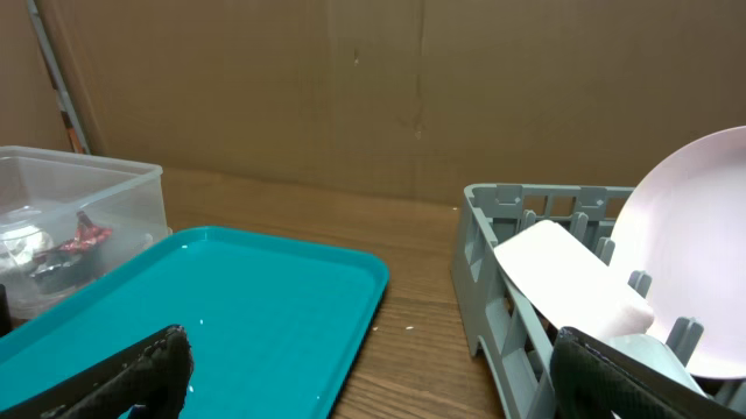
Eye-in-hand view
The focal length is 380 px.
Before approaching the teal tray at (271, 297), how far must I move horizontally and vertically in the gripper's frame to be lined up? left: 10.9 cm, then down: 18.8 cm
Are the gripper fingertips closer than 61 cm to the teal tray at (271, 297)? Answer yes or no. yes
